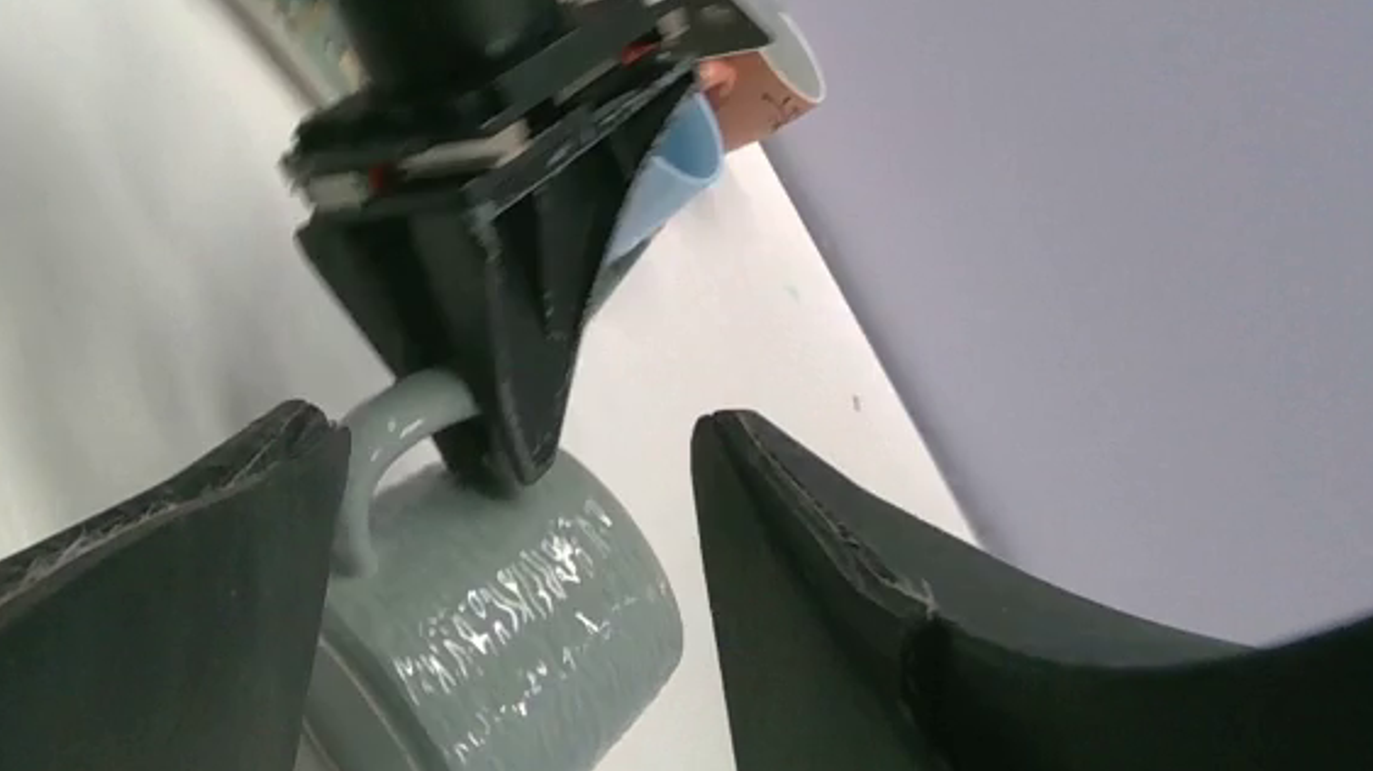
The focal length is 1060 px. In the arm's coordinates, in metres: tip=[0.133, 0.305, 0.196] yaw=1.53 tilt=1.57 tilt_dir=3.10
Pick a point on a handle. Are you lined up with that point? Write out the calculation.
Handle: at (425, 403)
Going straight down, the gripper lands at: (3, 741)
Offset right in the picture ≈ 0.040 m
Offset up in the picture ≈ 0.062 m
Picture right, in the arm's axes = (cos(yaw), sin(yaw)) = (cos(1.53), sin(1.53)) = (0.041, 0.999)
Picture up, in the arm's axes = (-sin(yaw), cos(yaw)) = (-0.999, 0.041)
Move = offset right × picture right + offset up × picture up = 0.040 × (0.041, 0.999) + 0.062 × (-0.999, 0.041) = (-0.060, 0.043) m
Target = tip + move = (0.133, 0.305) + (-0.060, 0.043) = (0.073, 0.348) m
Distance to move = √((-0.060)² + 0.043²) = 0.074 m
Lined up (within 0.02 m)? 0.074 ≥ 0.02, so no
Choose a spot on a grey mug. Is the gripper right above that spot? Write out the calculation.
Grey mug: at (496, 657)
Going straight down, the gripper lands at: (3, 741)
Offset right in the picture ≈ 0.077 m
Offset up in the picture ≈ 0.014 m
Picture right, in the arm's axes = (cos(yaw), sin(yaw)) = (cos(1.53), sin(1.53)) = (0.041, 0.999)
Picture up, in the arm's axes = (-sin(yaw), cos(yaw)) = (-0.999, 0.041)
Move = offset right × picture right + offset up × picture up = 0.077 × (0.041, 0.999) + 0.014 × (-0.999, 0.041) = (-0.011, 0.077) m
Target = tip + move = (0.133, 0.305) + (-0.011, 0.077) = (0.122, 0.382) m
Distance to move = √((-0.011)² + 0.077²) = 0.078 m
Lined up (within 0.02 m)? 0.078 ≥ 0.02, so no
